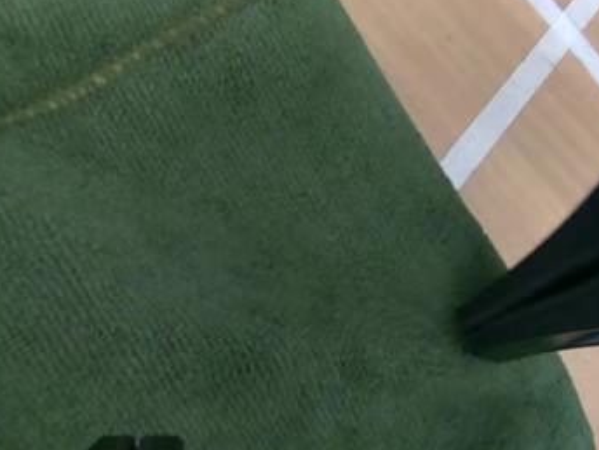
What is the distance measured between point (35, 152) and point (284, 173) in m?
0.069

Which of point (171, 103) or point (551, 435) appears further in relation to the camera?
point (551, 435)

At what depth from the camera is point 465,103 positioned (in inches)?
10.77

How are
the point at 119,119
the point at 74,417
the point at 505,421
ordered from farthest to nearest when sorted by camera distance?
1. the point at 505,421
2. the point at 119,119
3. the point at 74,417

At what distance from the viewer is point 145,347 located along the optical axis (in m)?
0.163

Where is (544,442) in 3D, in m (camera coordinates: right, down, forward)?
(0.073, 0.066, 0.209)

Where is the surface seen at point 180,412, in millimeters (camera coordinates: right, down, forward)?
(-30, 46, 163)

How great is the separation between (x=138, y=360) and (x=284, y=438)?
0.141 feet

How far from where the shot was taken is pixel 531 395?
0.700ft

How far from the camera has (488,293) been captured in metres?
0.199

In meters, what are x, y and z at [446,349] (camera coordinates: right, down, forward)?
(0.043, 0.037, 0.204)

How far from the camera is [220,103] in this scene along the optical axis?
0.191 m

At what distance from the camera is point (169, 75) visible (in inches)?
7.33

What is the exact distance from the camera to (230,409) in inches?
6.62

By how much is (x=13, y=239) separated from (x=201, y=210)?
5.0 cm

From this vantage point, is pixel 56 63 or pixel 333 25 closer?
pixel 56 63

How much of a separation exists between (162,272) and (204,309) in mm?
14

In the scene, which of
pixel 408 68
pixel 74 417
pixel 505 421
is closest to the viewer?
pixel 74 417

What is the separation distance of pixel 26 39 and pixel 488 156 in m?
0.173

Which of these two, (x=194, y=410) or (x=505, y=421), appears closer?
(x=194, y=410)

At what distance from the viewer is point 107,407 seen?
156mm

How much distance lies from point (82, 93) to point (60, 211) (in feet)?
0.108

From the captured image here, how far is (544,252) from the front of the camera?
0.607ft
